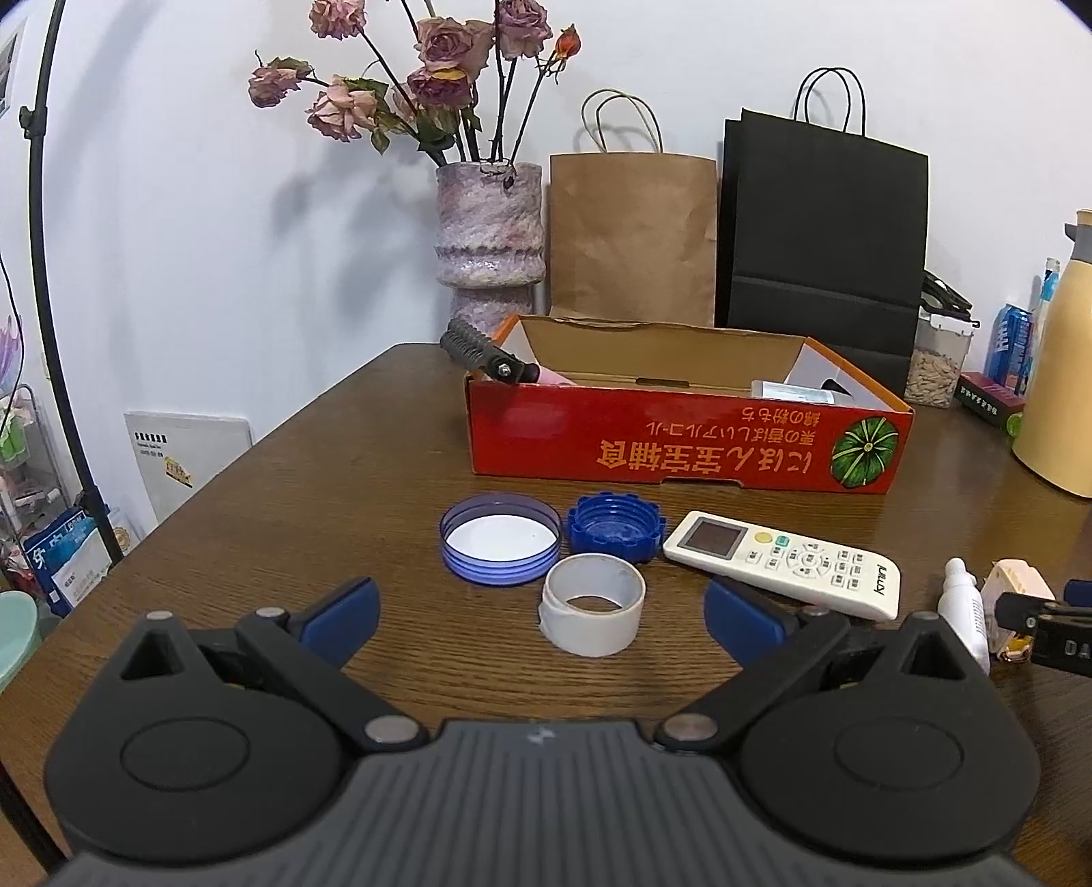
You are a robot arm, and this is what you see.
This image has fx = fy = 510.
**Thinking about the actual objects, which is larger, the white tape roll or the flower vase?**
flower vase

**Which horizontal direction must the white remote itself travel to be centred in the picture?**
left

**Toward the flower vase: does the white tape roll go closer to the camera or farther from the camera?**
farther

